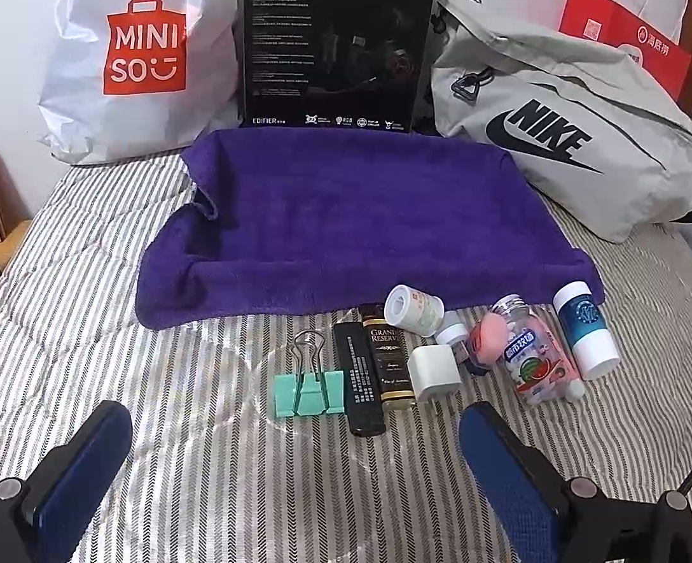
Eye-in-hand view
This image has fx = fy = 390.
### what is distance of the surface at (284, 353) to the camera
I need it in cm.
approximately 25.3 cm

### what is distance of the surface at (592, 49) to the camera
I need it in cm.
approximately 33.2 cm

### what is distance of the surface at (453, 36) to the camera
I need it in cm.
approximately 37.9 cm

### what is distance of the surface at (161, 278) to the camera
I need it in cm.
approximately 23.1 cm

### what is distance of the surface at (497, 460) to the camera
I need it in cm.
approximately 8.8 cm

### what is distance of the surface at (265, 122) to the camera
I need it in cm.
approximately 44.5 cm

